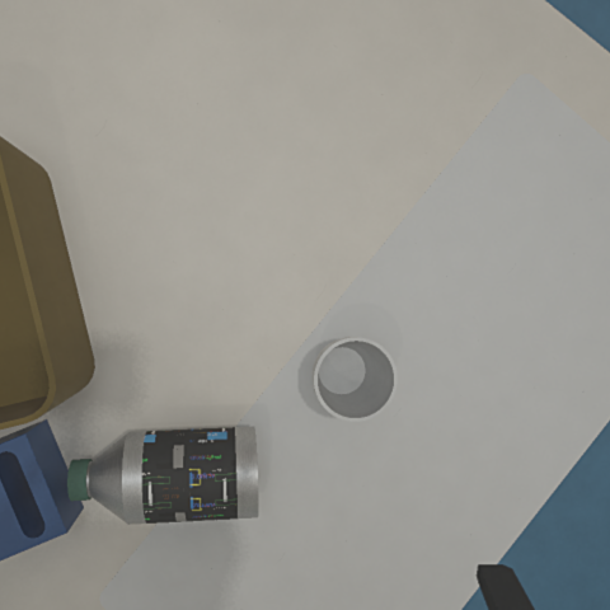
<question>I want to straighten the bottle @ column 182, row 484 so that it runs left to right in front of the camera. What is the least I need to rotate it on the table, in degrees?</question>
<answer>approx. 2°</answer>
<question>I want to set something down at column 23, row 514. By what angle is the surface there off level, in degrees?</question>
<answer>approx. 90°</answer>
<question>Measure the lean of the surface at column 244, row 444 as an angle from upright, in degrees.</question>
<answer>approx. 38°</answer>
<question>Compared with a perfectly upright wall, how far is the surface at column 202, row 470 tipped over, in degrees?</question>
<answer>approx. 71°</answer>
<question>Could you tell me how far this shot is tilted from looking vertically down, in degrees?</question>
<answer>approx. 7°</answer>
